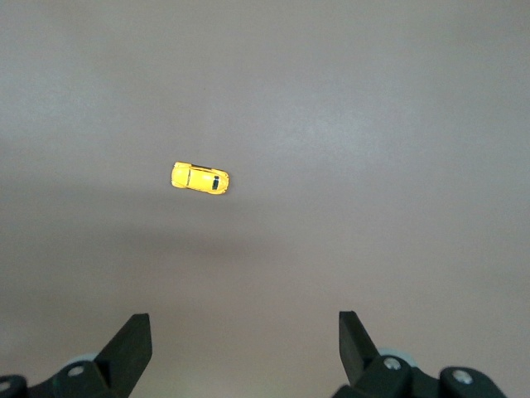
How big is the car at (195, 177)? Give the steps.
Physical span ≈ 10.5 cm
Edge pixels: (172, 173), (229, 184)
Span in the image = √((229 - 172)² + (184 - 173)²) = 58 px
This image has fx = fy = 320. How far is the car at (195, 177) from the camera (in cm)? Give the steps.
Distance = focal length · physical span / span in the image = 320 · 10.5 / 58 = 57.9 cm
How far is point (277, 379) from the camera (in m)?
0.662
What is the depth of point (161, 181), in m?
0.613
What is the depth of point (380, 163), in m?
0.604
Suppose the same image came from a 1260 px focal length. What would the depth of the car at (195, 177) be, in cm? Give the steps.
Distance = focal length · physical span / span in the image = 1260 · 10.5 / 58 = 228.1 cm
